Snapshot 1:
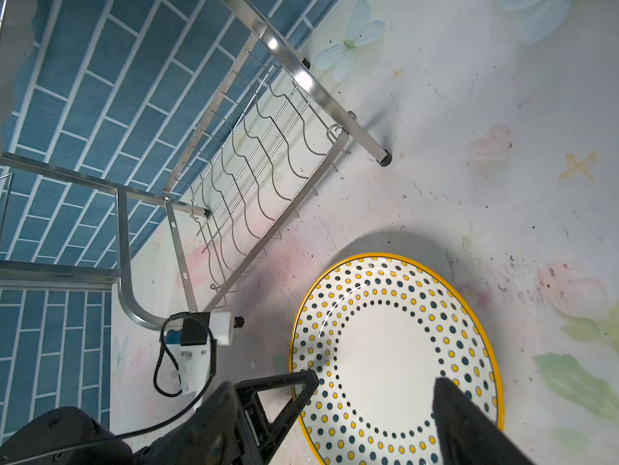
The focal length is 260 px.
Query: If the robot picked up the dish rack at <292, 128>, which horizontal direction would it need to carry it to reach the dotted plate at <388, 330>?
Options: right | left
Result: right
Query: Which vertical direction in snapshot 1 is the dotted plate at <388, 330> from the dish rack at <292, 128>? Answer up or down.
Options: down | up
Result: down
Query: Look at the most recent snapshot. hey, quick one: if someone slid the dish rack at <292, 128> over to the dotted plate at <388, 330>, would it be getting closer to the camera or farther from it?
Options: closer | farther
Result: closer
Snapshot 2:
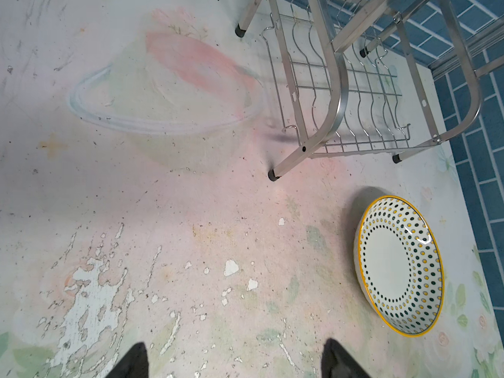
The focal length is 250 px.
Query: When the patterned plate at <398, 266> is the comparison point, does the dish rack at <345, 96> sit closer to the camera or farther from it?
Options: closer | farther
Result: closer
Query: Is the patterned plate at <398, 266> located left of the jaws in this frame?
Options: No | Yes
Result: No
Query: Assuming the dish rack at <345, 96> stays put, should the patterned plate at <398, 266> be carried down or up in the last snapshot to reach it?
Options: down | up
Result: up
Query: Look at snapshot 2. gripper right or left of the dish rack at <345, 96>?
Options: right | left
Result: left
